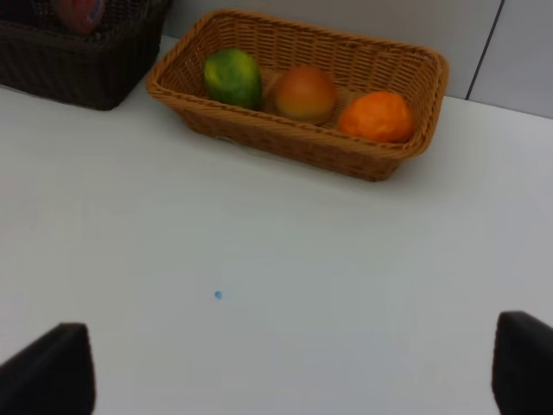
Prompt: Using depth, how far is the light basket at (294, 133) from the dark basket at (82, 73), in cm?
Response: 22.6 centimeters

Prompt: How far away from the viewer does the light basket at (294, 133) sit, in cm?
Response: 49.1 centimeters

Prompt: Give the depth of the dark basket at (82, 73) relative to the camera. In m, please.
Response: 0.535 meters

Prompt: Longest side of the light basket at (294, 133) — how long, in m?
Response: 0.281 meters

